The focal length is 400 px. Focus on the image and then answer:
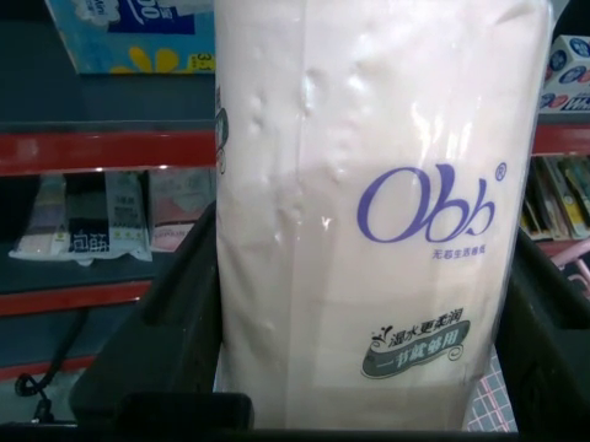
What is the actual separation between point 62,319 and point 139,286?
46.8cm

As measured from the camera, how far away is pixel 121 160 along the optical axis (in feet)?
1.27

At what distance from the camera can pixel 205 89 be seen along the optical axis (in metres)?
0.41

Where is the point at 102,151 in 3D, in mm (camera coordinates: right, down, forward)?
(-177, -64, 381)

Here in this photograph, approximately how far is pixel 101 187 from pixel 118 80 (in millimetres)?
385

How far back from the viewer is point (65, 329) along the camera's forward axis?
1037 millimetres

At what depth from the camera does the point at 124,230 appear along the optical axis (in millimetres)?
727

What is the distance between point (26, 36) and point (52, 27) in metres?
0.03

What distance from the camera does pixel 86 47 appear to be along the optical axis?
366mm

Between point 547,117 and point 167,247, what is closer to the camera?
point 547,117

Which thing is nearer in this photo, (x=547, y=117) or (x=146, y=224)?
(x=547, y=117)

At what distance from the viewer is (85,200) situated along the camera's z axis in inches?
28.24

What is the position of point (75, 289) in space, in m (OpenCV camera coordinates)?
(-0.376, 0.118, 0.710)

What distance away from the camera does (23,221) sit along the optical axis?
73.9 centimetres

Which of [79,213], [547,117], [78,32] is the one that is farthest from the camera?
[79,213]

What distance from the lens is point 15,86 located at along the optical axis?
0.38 meters

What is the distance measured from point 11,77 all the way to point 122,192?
38.1cm

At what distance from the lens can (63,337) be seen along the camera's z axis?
1031mm

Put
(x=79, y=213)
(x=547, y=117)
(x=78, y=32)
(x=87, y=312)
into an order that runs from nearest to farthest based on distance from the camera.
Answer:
(x=78, y=32)
(x=547, y=117)
(x=79, y=213)
(x=87, y=312)

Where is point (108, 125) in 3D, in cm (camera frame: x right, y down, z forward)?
(-17.0, -8.7, 37.6)

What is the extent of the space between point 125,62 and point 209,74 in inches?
3.06

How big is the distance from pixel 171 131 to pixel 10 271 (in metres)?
0.52

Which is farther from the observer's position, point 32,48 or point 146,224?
point 146,224
